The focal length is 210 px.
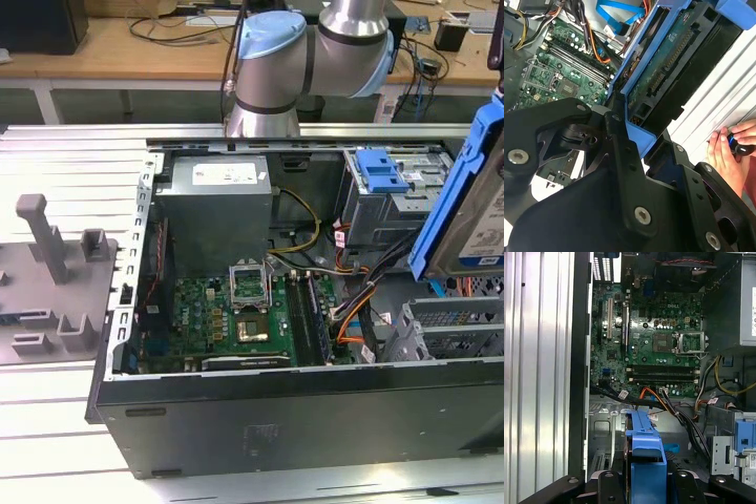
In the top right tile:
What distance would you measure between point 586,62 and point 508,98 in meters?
0.182

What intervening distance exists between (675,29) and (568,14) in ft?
1.141

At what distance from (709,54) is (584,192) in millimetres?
88

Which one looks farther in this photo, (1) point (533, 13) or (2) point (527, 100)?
(2) point (527, 100)

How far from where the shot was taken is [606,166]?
0.091 m

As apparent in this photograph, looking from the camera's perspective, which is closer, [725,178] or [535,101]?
[535,101]

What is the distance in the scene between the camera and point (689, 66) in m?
0.110

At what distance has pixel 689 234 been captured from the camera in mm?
73

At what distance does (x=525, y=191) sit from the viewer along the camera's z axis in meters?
0.069

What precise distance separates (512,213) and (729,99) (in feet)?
1.689

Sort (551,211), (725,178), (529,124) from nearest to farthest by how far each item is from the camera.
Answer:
(551,211), (529,124), (725,178)

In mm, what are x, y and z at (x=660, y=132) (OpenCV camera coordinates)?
(18, 4, 129)

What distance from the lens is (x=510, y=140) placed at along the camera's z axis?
7.1 centimetres

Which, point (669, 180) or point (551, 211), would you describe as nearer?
point (551, 211)

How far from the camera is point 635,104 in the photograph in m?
0.132

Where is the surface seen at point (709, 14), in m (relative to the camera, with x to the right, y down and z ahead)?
(0.039, -0.054, 0.100)

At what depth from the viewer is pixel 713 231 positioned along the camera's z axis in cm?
7.5

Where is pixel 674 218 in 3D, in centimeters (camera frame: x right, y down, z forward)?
(1.7, 3.6, 8.1)

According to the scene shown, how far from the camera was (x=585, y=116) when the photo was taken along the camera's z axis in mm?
109

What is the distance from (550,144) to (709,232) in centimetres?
7.9

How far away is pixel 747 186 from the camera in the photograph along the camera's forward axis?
0.710 metres

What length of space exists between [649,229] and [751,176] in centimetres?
72.5

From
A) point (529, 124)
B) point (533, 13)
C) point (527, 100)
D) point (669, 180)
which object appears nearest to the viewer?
point (529, 124)
